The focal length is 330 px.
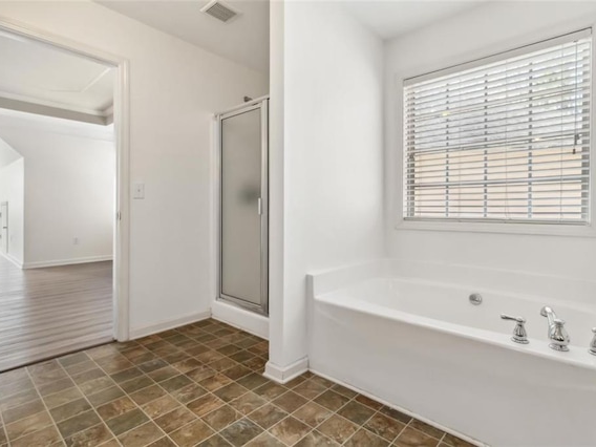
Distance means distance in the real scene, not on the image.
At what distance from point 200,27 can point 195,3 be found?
31 centimetres

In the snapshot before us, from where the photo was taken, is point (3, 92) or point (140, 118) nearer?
point (140, 118)

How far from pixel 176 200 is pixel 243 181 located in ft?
1.99

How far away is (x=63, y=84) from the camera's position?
423cm

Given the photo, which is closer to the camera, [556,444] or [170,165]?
[556,444]

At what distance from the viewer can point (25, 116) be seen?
5.60 m

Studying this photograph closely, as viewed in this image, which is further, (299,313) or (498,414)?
(299,313)

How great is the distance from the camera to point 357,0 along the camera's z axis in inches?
88.9

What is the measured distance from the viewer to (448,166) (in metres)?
2.49

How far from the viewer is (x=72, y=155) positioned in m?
6.36

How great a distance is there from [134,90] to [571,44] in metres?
2.98

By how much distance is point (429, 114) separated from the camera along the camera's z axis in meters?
2.56

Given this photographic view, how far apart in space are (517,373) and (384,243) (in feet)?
5.08

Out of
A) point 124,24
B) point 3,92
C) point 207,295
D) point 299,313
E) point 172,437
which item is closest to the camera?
point 172,437

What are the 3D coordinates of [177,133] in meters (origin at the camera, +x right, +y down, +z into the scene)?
(-1.03, -0.77, 2.86)

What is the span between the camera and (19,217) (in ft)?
20.0

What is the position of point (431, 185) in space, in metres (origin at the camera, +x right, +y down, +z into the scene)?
(1.06, -0.30, 2.57)

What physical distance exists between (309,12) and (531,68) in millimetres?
1475

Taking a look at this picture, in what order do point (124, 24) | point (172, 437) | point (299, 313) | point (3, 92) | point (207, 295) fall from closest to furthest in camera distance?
point (172, 437) → point (299, 313) → point (124, 24) → point (207, 295) → point (3, 92)

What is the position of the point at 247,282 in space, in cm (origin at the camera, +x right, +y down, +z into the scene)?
(-43, 51, 282)

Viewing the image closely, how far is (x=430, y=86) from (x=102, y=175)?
660 centimetres

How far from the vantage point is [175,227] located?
2.85 metres

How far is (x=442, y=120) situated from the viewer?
2.50 m
